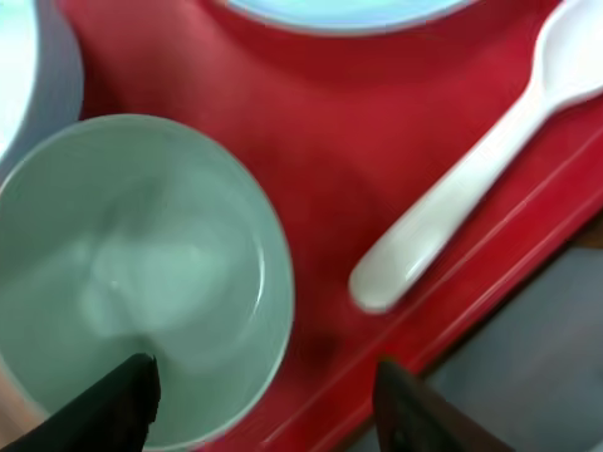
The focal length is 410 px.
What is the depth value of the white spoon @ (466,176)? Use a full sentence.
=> Looking through the camera, the white spoon @ (466,176) is about 0.164 m away.
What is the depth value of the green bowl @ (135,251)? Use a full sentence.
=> Looking through the camera, the green bowl @ (135,251) is about 0.180 m away.
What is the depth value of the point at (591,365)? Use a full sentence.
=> Looking through the camera, the point at (591,365) is about 0.122 m away.
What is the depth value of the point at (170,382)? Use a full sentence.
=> Looking through the camera, the point at (170,382) is about 0.167 m away.
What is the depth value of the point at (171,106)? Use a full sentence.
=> Looking through the camera, the point at (171,106) is about 0.178 m away.
